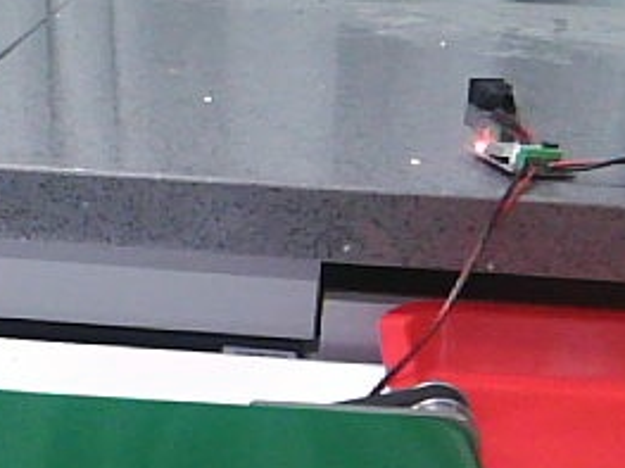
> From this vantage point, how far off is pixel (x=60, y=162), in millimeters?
about 578 millimeters
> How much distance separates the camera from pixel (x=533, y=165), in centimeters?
about 59.5 centimeters
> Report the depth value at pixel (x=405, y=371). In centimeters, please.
about 53.5 centimeters
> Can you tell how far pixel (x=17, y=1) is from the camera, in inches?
about 40.0 inches
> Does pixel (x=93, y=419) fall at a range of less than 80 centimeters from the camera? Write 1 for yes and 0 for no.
1
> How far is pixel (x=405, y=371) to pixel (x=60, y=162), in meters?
about 0.199 meters
